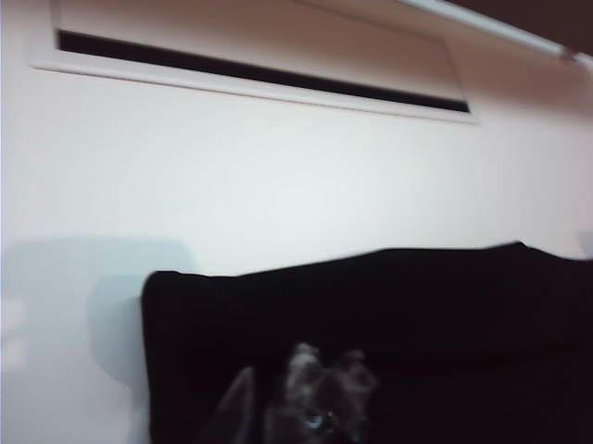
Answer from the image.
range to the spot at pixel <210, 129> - 26 centimeters
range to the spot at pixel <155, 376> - 18 centimeters
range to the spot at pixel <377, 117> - 34 centimeters
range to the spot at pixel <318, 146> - 30 centimeters
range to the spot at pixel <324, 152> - 30 centimeters
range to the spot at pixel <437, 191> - 35 centimeters
